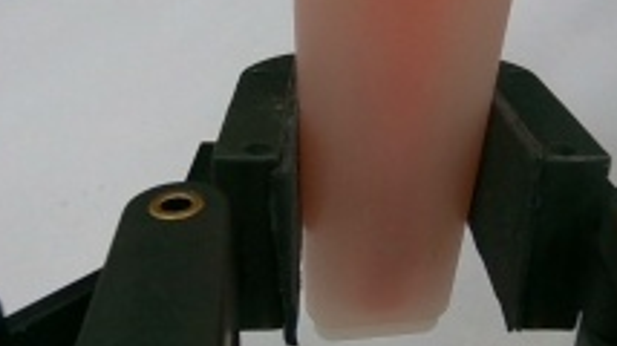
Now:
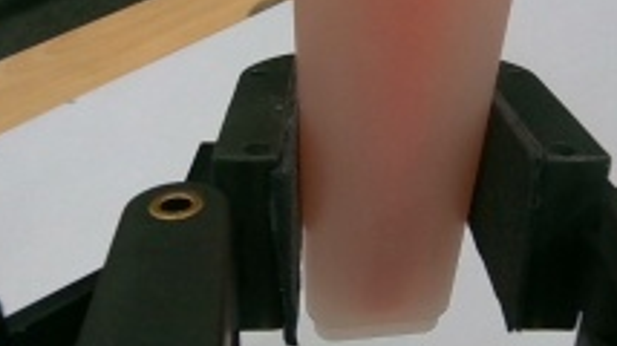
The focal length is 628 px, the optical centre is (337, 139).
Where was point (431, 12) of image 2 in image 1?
moved
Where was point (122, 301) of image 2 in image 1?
on the gripper
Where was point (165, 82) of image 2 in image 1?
out of view
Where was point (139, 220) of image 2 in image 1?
on the gripper
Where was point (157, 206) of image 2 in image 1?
on the gripper
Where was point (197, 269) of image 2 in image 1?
on the gripper
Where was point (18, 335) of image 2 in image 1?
on the gripper
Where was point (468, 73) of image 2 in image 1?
on the gripper
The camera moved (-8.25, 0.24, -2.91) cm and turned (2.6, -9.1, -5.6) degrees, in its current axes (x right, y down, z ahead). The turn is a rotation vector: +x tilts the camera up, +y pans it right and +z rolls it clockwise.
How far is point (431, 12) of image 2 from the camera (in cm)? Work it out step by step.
In image 1: it moved, so can't triangulate
Estimated depth ≈ 7.2 cm
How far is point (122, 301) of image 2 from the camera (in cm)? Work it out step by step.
In image 1: it moves with the camera, so can't triangulate
Estimated depth ≈ 5.9 cm
